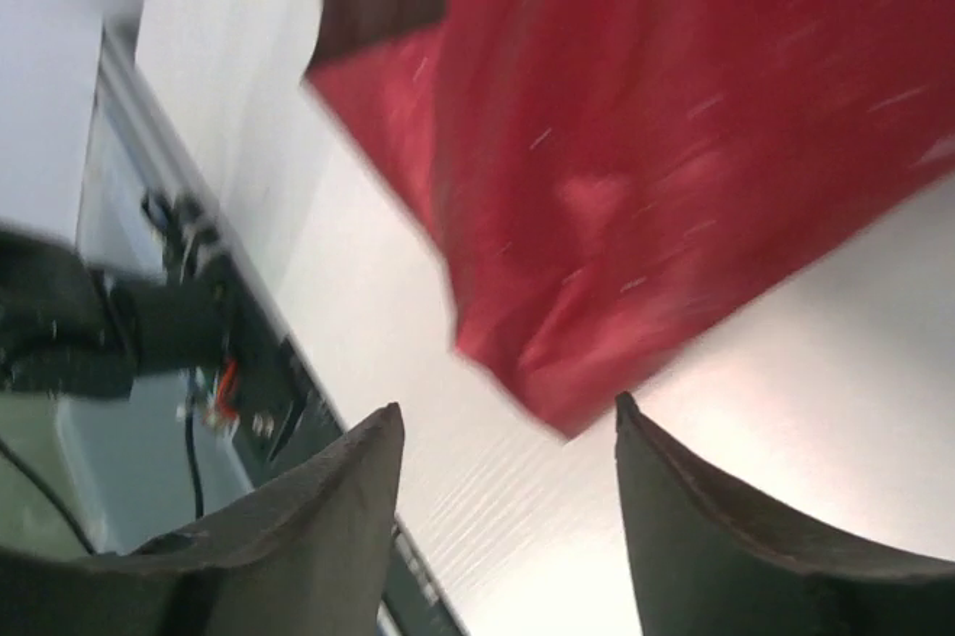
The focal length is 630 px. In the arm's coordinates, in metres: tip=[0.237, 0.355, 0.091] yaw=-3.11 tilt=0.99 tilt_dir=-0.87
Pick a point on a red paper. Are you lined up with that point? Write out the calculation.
Red paper: at (635, 151)
Going straight down, the gripper lands at: (675, 368)
Gap right in the picture ~ 0.001 m
Gap up in the picture ~ 0.067 m
Picture right, in the arm's axes = (cos(yaw), sin(yaw)) = (cos(-3.11), sin(-3.11)) = (-1.000, -0.032)
Picture up, in the arm's axes = (-sin(yaw), cos(yaw)) = (0.032, -1.000)
Move = gap right * picture right + gap up * picture up = 0.001 * (-1.000, -0.032) + 0.067 * (0.032, -1.000) = (0.001, -0.067) m
New position = tip + move = (0.237, 0.355) + (0.001, -0.067) = (0.238, 0.288) m
Distance to move = sqrt(0.001**2 + (-0.067)**2) = 0.067 m
Lined up (within 0.02 m)? 0.067 >= 0.02, so no
